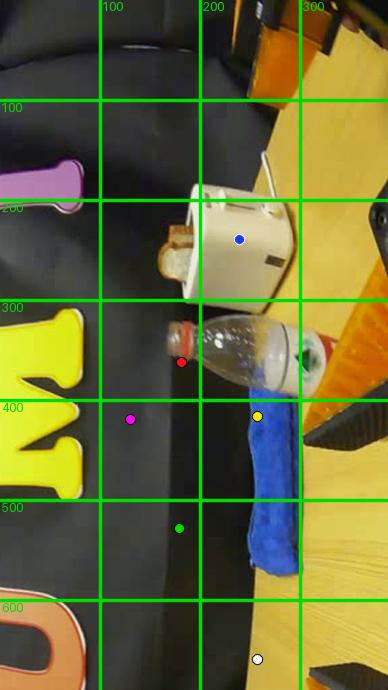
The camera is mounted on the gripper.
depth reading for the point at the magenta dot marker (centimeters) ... 73
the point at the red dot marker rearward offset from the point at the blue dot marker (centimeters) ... 15
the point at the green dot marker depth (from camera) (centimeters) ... 67
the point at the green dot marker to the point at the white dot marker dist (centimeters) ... 28
